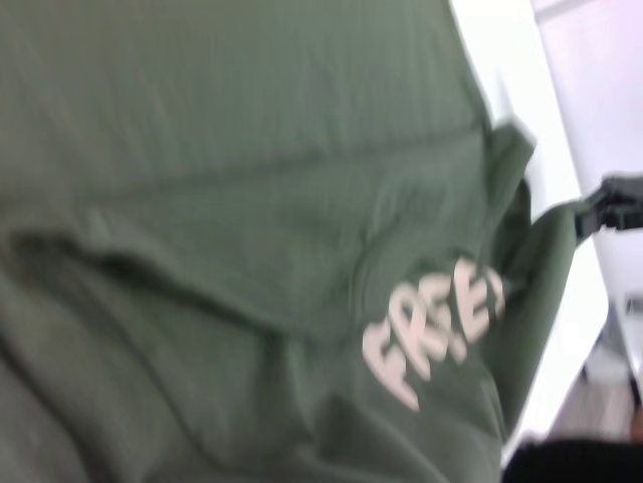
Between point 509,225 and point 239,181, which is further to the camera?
point 509,225

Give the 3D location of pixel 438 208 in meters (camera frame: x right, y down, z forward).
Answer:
(0.095, -0.028, 0.468)

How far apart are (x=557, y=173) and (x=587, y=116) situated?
0.088m

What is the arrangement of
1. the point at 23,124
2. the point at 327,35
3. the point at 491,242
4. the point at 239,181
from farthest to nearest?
the point at 491,242 > the point at 327,35 > the point at 239,181 > the point at 23,124

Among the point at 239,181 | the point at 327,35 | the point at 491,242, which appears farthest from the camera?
the point at 491,242

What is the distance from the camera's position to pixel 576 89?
32.43 inches

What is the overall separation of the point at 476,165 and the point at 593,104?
357 mm

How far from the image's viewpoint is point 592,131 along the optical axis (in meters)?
0.826

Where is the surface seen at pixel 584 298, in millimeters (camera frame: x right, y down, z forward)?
(344, 67, 789)

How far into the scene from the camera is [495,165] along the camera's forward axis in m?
0.586

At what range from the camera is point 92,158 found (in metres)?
0.225

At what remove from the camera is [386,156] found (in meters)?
0.417

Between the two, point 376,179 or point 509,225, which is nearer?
point 376,179

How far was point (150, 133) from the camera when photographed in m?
0.248

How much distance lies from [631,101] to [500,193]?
346mm

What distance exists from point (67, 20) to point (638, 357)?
2.412 m

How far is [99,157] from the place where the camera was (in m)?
0.228

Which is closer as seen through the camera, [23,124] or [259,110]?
[23,124]

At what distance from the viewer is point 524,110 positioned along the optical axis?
75.4cm

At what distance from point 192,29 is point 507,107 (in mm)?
495

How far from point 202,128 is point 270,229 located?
2.34 inches

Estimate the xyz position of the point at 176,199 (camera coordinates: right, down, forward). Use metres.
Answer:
(-0.057, -0.019, 0.254)

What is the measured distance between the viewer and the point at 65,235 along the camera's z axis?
209 millimetres
